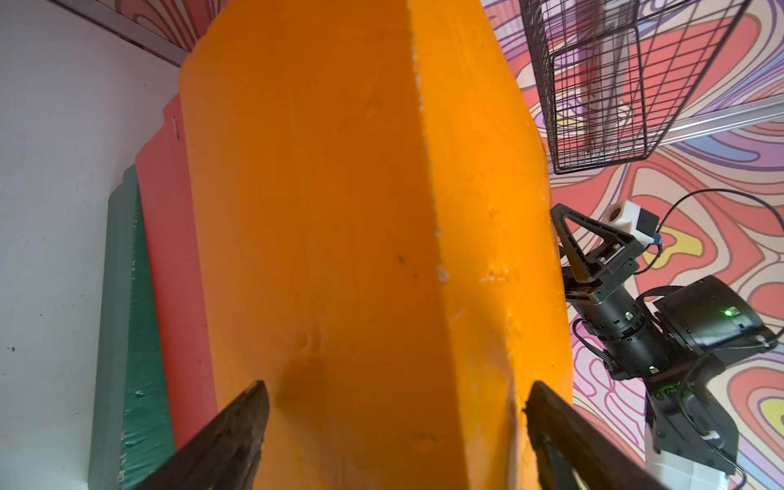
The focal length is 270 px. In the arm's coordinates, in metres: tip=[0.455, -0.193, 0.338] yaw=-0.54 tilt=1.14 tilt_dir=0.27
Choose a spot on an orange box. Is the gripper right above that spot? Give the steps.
Orange box: at (339, 211)
Spot straight below the gripper: (194, 358)
Gap right in the picture ≈ -0.034 m (as if seen from straight overhead; perspective puts the point's pixel right of the landing spot)
Gap up in the picture ≈ 0.052 m
Picture right, in the arm's axes = (cos(yaw), sin(yaw)) = (cos(-0.54), sin(-0.54)) = (0.858, -0.514)
Picture up, in the arm's axes = (-sin(yaw), cos(yaw)) = (0.514, 0.858)
Move = gap right * picture right + gap up * picture up = -0.034 * (0.858, -0.514) + 0.052 * (0.514, 0.858) = (-0.002, 0.062) m
Target = tip + move = (0.455, -0.193) + (-0.002, 0.062) = (0.453, -0.131) m
Distance to move = sqrt((-0.002)^2 + 0.062^2) = 0.062 m
Lined up (within 0.02 m)? 0.062 >= 0.02, so no
